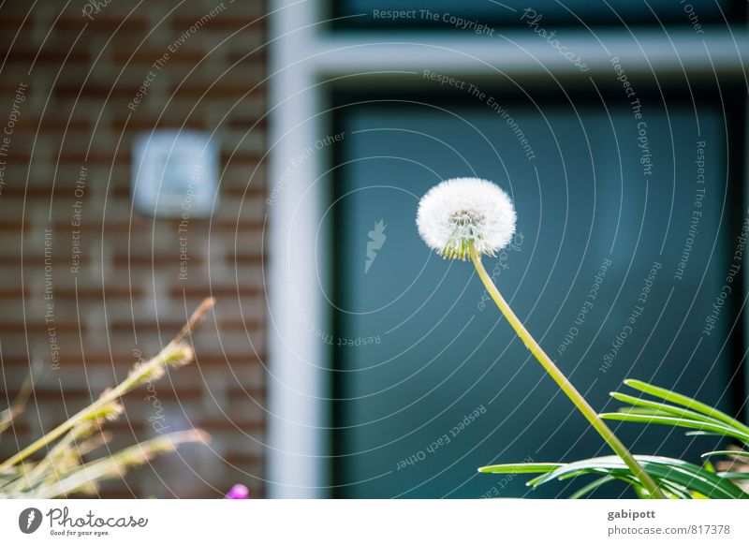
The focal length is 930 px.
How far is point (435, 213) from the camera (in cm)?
42.7
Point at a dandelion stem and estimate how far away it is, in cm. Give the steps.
Pixel: (565, 382)
Edges: (470, 247), (659, 498)
Span in pixels = sqrt((659 - 470)**2 + (498 - 247)**2) = 314 px
Physical span ~ 13.4 cm
Depth = focal length * physical span / span in pixels = 930 * 13.4 / 314 = 39.7 cm
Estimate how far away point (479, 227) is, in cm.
42.4
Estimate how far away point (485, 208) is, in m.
0.425
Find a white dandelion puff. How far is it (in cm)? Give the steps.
Pixel: (465, 217)
Edges: (416, 218), (516, 217)
Span in pixels = sqrt((516 - 416)**2 + (218 - 217)**2) = 100 px
Physical span ~ 4.6 cm
Depth = focal length * physical span / span in pixels = 930 * 4.6 / 100 = 42.8 cm
